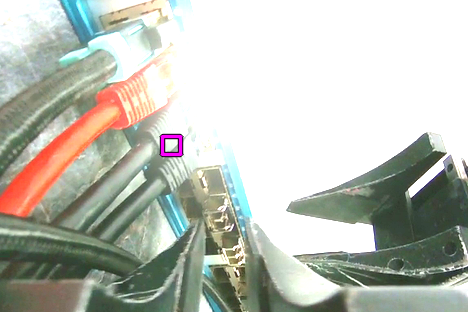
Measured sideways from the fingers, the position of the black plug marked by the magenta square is 0.017 meters to the left.
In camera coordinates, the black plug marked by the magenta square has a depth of 0.107 meters.
